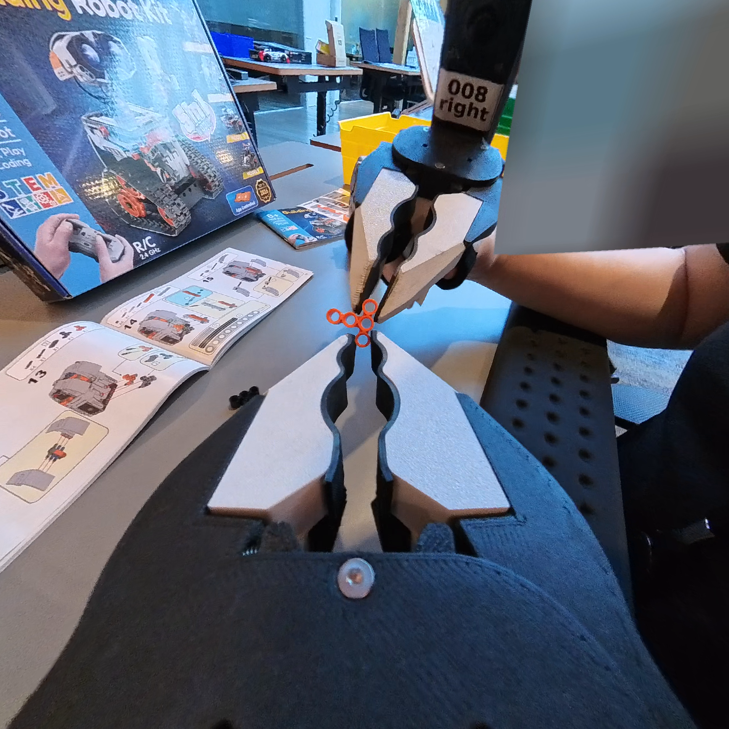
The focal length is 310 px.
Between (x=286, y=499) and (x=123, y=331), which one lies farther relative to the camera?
(x=123, y=331)

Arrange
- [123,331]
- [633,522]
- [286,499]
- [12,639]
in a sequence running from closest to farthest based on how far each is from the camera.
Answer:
[286,499]
[12,639]
[633,522]
[123,331]

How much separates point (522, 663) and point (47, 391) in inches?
12.28

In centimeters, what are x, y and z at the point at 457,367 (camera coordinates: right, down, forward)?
(9.0, 0.3, 29.6)

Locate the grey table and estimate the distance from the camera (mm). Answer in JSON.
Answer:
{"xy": [236, 360], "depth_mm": 275}

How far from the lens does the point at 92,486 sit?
0.19 meters

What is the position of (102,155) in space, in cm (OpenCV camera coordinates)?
(-24.7, -19.8, 29.1)

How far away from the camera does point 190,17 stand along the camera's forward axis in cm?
35.6

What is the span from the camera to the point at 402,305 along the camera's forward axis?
153 mm

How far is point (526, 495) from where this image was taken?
0.07 metres

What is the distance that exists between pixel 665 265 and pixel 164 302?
1.552 feet

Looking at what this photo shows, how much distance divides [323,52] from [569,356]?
345.3cm

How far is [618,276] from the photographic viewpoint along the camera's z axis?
279 mm

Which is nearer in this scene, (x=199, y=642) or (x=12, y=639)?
(x=199, y=642)

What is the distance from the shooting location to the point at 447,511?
0.209 feet

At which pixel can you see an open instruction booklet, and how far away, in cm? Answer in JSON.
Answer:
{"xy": [118, 354], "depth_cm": 24.6}

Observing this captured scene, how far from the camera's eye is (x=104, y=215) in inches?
11.60

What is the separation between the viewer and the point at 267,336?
0.30 meters

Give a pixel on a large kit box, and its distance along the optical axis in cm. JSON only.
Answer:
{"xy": [118, 136], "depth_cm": 30.1}

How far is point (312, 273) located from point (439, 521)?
0.36m
